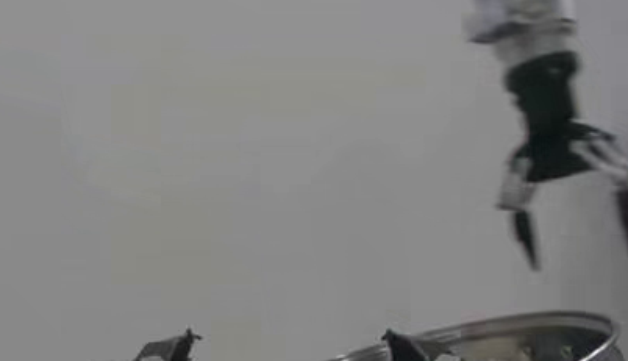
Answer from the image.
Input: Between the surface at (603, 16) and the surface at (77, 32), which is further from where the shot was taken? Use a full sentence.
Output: Of the two, the surface at (77, 32) and the surface at (603, 16), the farther is the surface at (603, 16).
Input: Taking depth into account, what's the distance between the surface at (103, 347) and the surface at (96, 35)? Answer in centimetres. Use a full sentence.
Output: The distance of the surface at (103, 347) from the surface at (96, 35) is about 41.6 centimeters.
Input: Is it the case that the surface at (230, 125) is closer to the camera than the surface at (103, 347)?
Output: no
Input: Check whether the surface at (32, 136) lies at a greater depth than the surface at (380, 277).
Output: no
